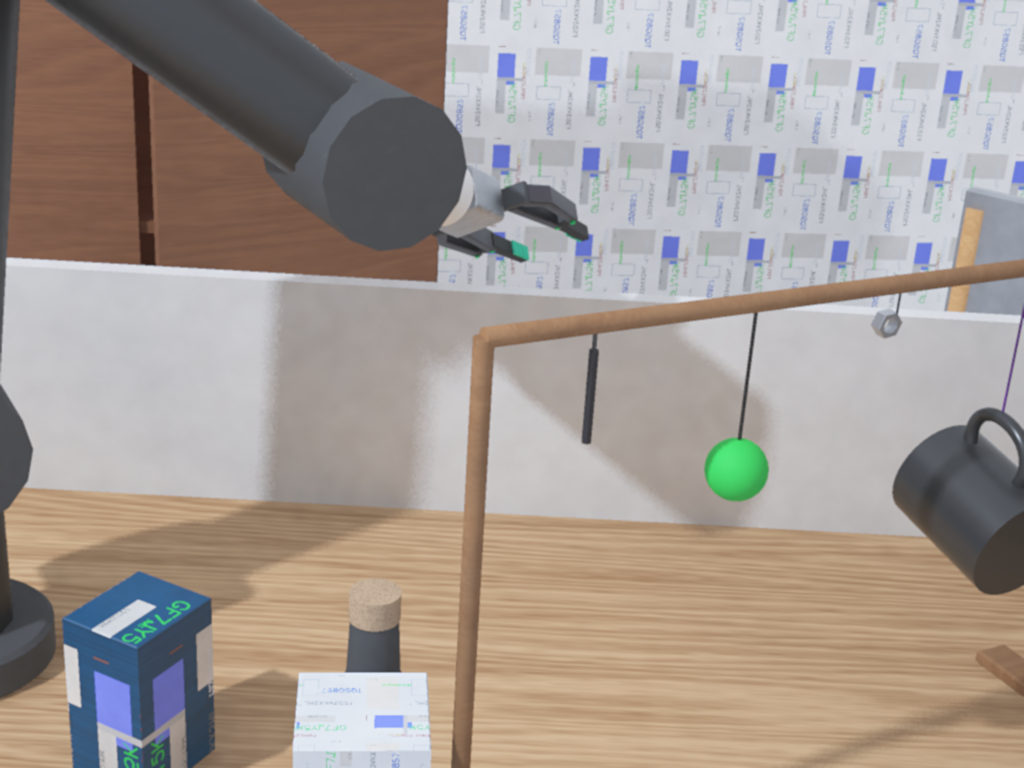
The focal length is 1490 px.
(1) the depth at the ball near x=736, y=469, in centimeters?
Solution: 90.9
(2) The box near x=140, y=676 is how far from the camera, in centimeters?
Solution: 98.2
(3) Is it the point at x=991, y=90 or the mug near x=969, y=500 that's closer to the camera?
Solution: mug near x=969, y=500
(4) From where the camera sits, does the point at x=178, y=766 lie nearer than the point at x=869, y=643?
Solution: Yes.
